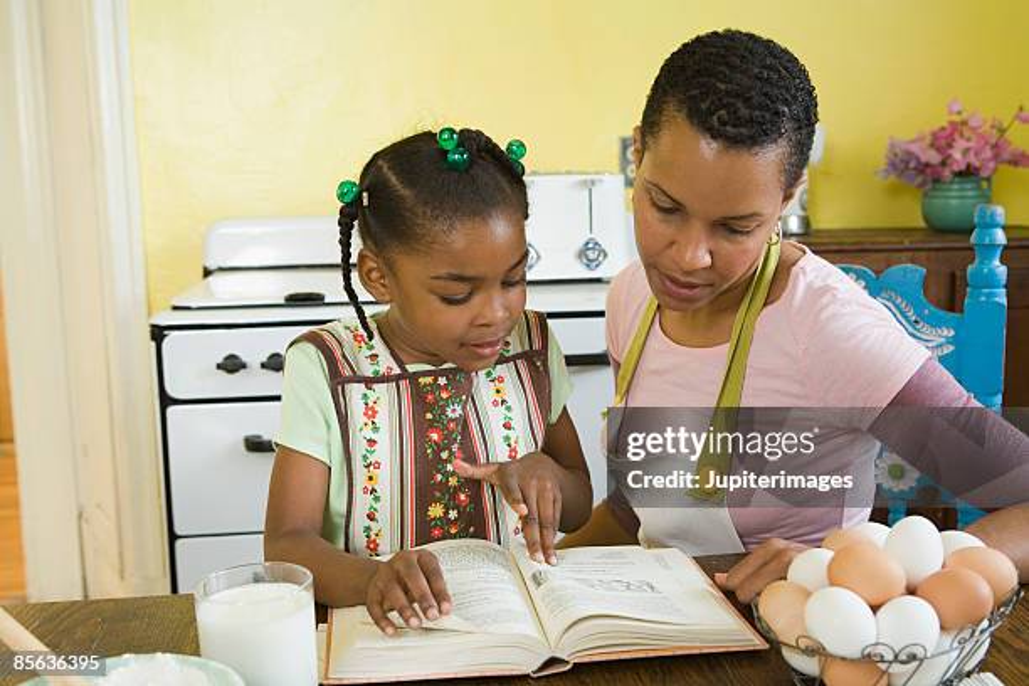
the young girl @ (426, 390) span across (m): 0.3
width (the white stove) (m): 0.8
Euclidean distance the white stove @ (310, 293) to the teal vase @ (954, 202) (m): 1.2
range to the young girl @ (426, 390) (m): 1.8
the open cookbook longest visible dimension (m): 0.3
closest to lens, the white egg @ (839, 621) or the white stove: white egg
